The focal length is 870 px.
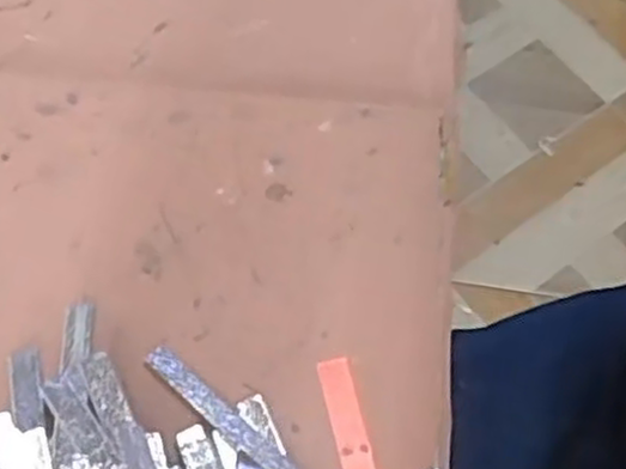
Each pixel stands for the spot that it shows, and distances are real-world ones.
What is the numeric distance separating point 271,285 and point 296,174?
0.044m

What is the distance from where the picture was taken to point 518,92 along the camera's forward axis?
1242mm

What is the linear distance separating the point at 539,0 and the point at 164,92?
109.3cm

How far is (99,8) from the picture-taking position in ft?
1.249

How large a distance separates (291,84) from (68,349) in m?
0.137

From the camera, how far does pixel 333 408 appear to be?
0.280 m

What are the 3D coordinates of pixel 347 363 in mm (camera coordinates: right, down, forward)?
(11, 42, 286)

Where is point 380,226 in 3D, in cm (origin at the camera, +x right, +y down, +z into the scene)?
(2.4, -0.3, 31.0)

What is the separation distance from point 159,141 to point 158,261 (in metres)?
0.047

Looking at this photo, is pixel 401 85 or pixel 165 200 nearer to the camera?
pixel 165 200

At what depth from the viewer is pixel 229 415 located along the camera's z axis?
0.902 ft

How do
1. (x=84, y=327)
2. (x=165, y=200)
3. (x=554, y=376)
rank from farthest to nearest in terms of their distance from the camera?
1. (x=554, y=376)
2. (x=165, y=200)
3. (x=84, y=327)

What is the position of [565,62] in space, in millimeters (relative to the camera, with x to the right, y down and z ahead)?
(364, -248, 1263)

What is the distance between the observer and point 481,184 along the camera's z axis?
116.2cm

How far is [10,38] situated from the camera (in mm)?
375

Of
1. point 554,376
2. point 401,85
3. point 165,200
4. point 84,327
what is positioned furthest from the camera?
point 554,376

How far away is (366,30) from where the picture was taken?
380 millimetres

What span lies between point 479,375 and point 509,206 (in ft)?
2.431

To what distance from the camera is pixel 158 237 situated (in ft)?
1.003

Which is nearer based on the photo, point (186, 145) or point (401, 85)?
point (186, 145)

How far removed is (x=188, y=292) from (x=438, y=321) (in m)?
0.085

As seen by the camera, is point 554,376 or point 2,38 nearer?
point 2,38

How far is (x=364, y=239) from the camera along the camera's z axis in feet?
1.009
